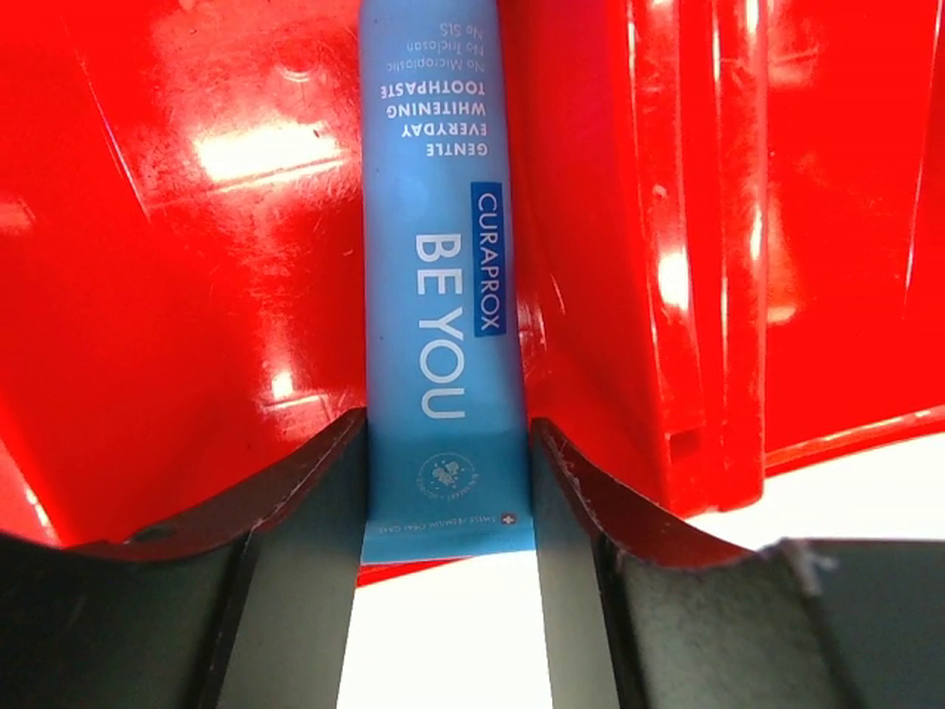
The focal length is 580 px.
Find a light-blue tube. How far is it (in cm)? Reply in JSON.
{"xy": [448, 435], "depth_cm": 12.9}
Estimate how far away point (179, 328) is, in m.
0.150
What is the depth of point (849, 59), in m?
0.157
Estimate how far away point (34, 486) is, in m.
0.091
